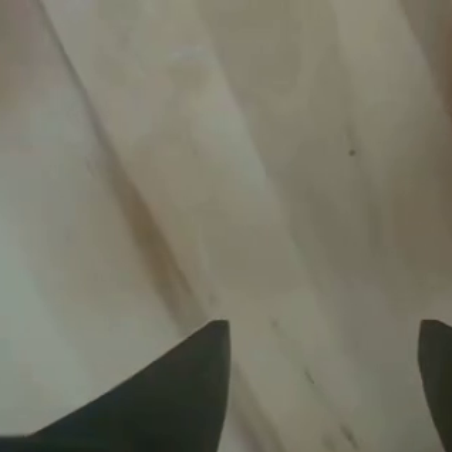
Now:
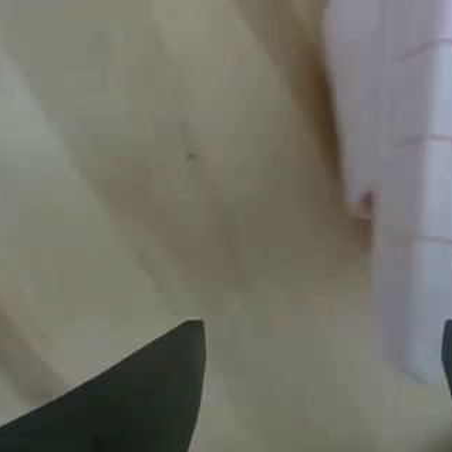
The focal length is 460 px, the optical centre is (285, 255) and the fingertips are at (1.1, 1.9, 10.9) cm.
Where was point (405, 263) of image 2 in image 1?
out of view
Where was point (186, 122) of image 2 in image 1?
[352, 122]
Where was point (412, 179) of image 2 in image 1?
out of view
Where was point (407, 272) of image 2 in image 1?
out of view
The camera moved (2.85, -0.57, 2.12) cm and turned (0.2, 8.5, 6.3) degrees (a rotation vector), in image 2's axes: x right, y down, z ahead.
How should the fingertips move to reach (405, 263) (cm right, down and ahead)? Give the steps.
Same point in image 1: out of view, so can't triangulate
Depth ≈ 12.1 cm
Right of the camera = (x - centre x) × depth / focal length = (405 - 285) × 12.1 / 460 = 3.2 cm
Down from the camera = (y - centre y) × depth / focal length = (263 - 255) × 12.1 / 460 = 0.2 cm
Offset = (right, down, depth) - fingertips = (3.2, 0.2, 12.1) - (1.1, 1.9, 10.9) = (2.1, -1.7, 1.2) cm
Would the fingertips close on that exact spot? no
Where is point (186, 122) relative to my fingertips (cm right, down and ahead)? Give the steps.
Same point in image 1: (352, 122)
Lens distortion: small
With the camera's turn undone = (352, 122) rotated by (-0.2, -8.5, -6.3) degrees = (269, 122)
Disparity in x = 269 - 186 = 83 px
Pixels from centre = 269 - 285 = -16 px
Depth = (focal length × move right - pixels from centre × move ahead) / disparity = (460 × 2.85 - (-16) × 2.12) / 83 = (1311 - (-33.92)) / 83 = 1344.92 / 83 = 16.2 cm
Right of the camera = (x - centre x) × depth / focal length = (186 - 285) × 16.2 / 460 = -3.5 cm
Down from the camera = (y - centre y) × depth / focal length = (122 - 255) × 16.2 / 460 = -4.7 cm
Offset = (right, down, depth) - fingertips = (-3.5, -4.7, 16.2) - (1.1, 1.9, 10.9) = (-4.6, -6.6, 5.3) cm
Would the fingertips close on that exact spot? no
